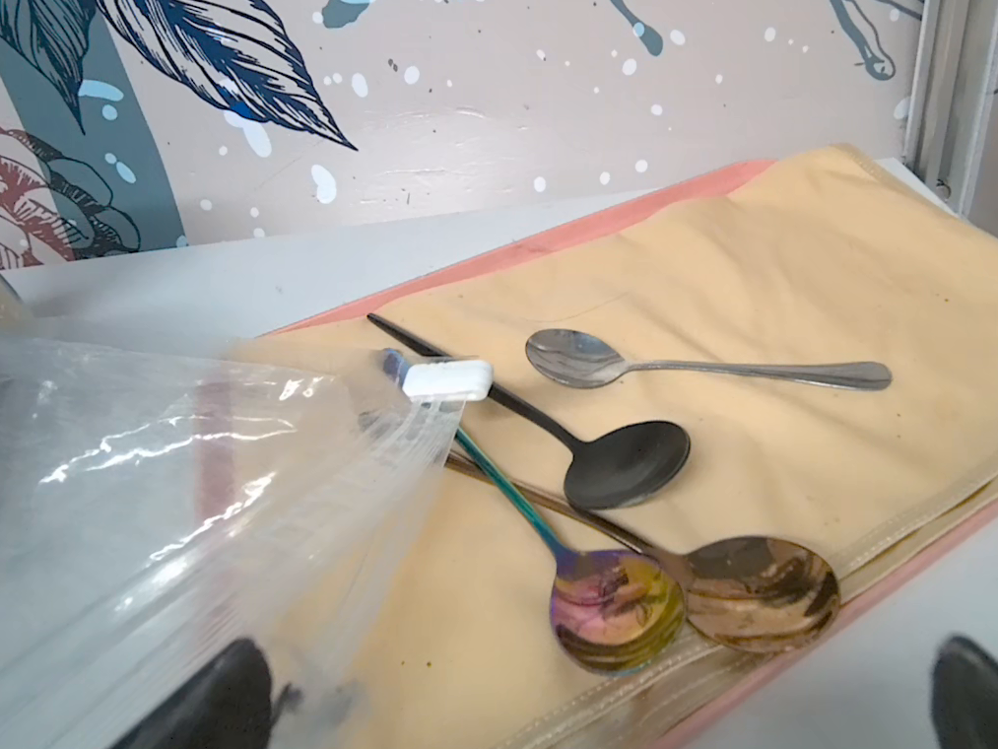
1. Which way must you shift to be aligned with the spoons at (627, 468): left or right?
right
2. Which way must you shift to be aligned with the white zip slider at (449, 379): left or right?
left
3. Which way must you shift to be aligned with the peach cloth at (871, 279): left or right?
right
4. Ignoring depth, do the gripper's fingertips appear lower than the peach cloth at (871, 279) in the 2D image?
Yes
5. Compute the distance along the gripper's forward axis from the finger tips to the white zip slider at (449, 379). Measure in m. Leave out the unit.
0.136
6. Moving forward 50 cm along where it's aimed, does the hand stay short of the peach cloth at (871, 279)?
No
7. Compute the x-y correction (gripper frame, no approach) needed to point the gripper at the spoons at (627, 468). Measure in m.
0.012 to the right / 0.082 down
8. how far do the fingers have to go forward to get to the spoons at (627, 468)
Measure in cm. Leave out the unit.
13.6
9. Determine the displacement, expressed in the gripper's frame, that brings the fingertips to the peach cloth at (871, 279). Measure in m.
0.144 to the right / 0.063 down / 0.254 forward
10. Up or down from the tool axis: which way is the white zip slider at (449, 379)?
down
